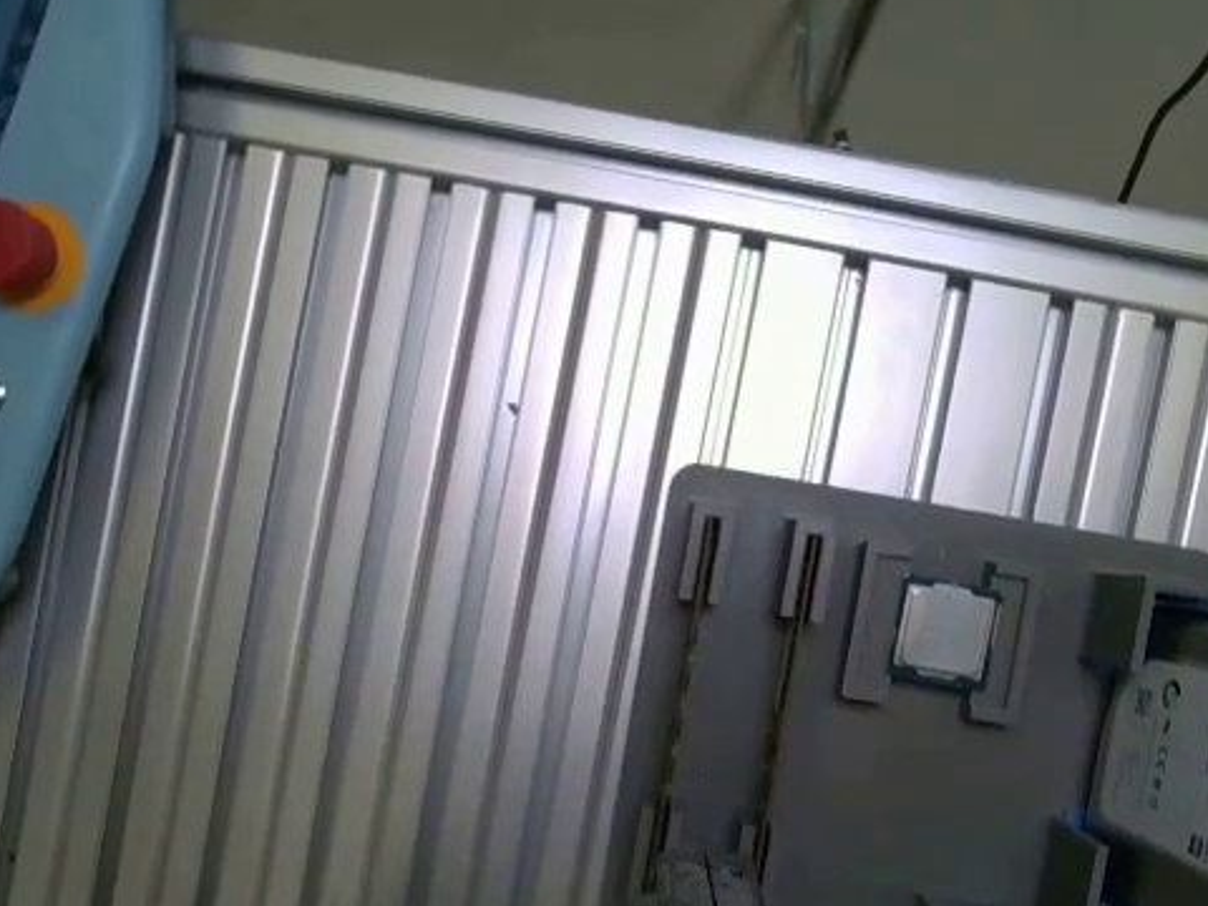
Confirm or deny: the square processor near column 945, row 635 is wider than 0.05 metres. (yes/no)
No.
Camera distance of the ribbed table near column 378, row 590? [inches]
14.8 inches.
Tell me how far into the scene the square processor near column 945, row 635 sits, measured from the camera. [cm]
35.5 centimetres.
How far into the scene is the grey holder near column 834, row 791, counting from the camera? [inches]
14.5 inches.
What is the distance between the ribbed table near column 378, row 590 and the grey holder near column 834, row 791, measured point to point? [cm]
18.6 centimetres.
